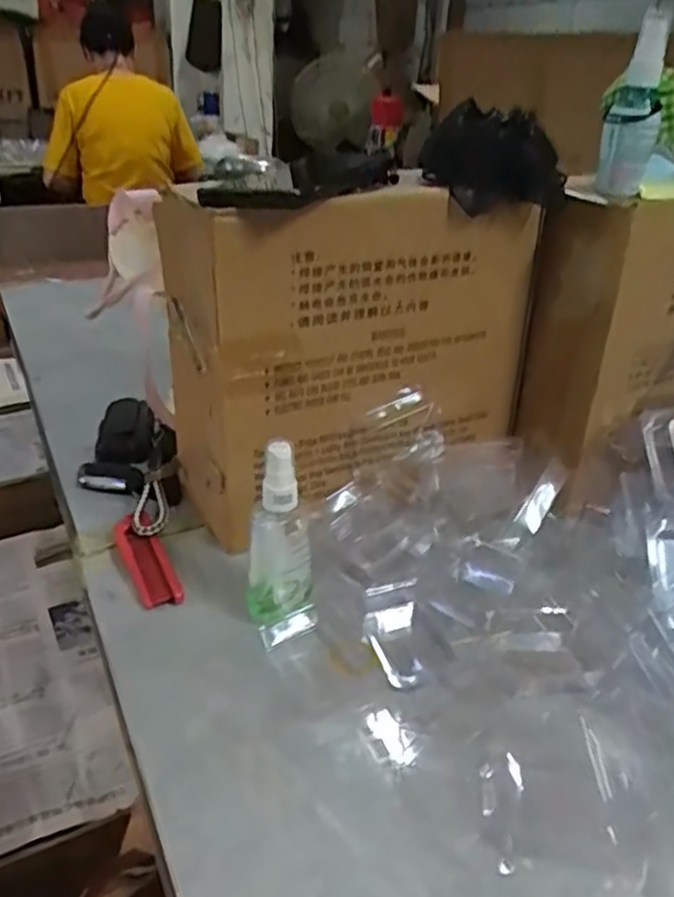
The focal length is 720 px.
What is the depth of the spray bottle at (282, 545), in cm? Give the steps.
Edge pixels: (278, 439), (278, 622)
Real size ≈ 12.3 cm
Apparent size = 622 - 439 = 183 px
Distance = focal length * real size / apparent size = 720 * 12.3 / 183 = 48.4 cm
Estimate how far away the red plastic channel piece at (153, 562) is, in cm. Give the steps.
Edge pixels: (125, 515), (166, 604)
Real size ≈ 7.5 cm
Apparent size = sqrt((166 - 125)^2 + (604 - 515)^2) = 98 px
Distance = focal length * real size / apparent size = 720 * 7.5 / 98 = 55.1 cm
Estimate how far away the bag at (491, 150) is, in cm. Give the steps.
Edge pixels: (418, 159), (558, 159)
Real size ≈ 10.7 cm
Apparent size = 558 - 418 = 140 px
Distance = focal length * real size / apparent size = 720 * 10.7 / 140 = 55.0 cm
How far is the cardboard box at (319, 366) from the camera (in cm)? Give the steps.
Edge pixels: (168, 346), (522, 346)
Real size ≈ 30.1 cm
Apparent size = 522 - 168 = 354 px
Distance = focal length * real size / apparent size = 720 * 30.1 / 354 = 61.2 cm
